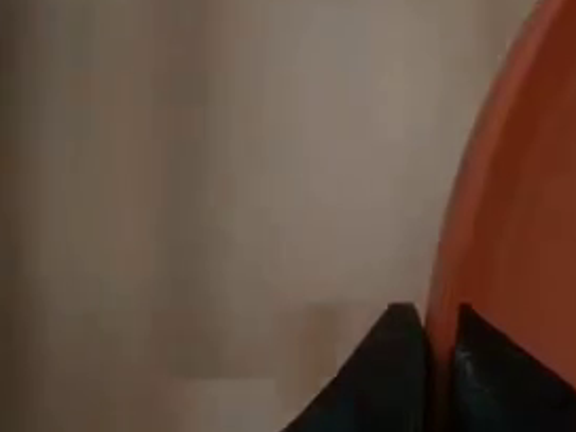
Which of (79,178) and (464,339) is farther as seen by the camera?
(79,178)

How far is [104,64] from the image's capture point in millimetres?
279

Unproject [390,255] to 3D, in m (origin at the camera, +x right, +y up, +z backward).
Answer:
(0.039, -0.015, -0.256)

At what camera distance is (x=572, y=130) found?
12.1 cm

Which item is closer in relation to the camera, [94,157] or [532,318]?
[532,318]

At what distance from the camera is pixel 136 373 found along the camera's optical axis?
258 mm

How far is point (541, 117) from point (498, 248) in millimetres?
25

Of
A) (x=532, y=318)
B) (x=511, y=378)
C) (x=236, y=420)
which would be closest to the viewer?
(x=511, y=378)

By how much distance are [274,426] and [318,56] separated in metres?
0.142

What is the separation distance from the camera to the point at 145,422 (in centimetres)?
25.4

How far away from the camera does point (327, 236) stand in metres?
0.260

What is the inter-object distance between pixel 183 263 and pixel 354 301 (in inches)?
2.58

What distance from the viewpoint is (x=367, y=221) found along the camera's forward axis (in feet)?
0.851

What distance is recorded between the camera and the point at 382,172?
0.860 feet

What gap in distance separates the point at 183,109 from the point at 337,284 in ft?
0.298

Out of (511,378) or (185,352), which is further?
(185,352)

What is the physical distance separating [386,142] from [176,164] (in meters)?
0.081

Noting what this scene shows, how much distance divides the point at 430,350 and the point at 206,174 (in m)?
0.189

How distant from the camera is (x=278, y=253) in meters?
0.260

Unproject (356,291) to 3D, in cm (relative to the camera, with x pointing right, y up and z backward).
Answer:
(2.6, -2.8, -25.5)

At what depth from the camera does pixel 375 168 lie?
0.263 m

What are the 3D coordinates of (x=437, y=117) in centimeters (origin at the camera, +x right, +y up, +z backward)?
(5.9, 3.8, -26.4)

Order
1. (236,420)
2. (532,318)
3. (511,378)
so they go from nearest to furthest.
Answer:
(511,378) < (532,318) < (236,420)
